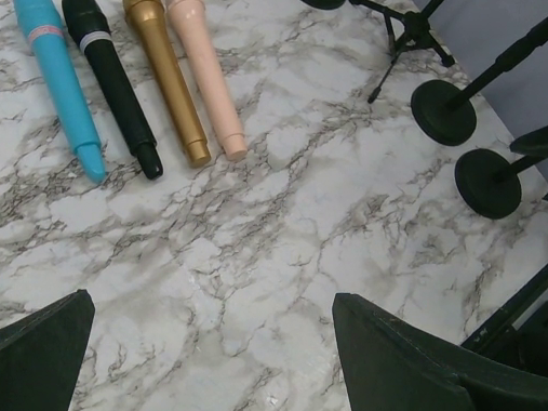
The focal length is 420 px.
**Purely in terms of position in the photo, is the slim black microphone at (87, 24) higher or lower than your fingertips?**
Higher

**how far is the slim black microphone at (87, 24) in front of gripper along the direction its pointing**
0.410 m

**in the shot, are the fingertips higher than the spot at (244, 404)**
Yes

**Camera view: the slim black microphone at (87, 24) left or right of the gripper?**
Left

